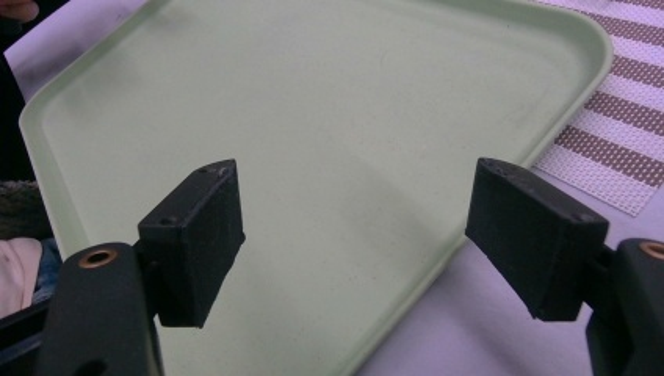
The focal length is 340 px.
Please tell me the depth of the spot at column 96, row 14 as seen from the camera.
40.2 cm

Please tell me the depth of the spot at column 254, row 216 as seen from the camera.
17.5 cm

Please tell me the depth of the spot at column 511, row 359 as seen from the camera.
11.4 cm

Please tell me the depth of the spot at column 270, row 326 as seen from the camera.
14.3 cm

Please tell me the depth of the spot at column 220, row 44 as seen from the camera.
27.2 cm

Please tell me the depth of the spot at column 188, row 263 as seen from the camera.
7.3 cm

